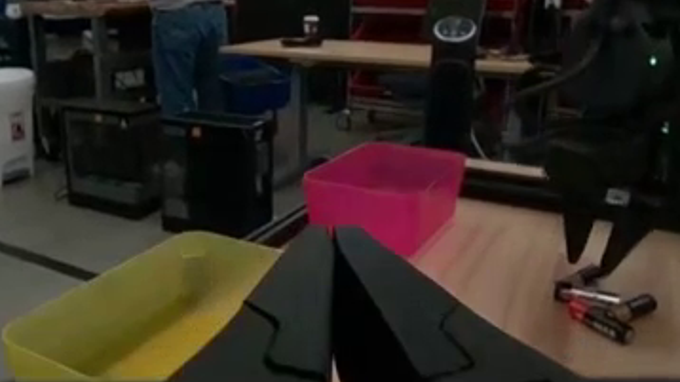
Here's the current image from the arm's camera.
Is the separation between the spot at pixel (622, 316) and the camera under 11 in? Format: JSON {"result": false}
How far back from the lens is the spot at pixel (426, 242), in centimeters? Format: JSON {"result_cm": 65}
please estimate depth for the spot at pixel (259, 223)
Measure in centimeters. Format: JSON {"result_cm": 272}
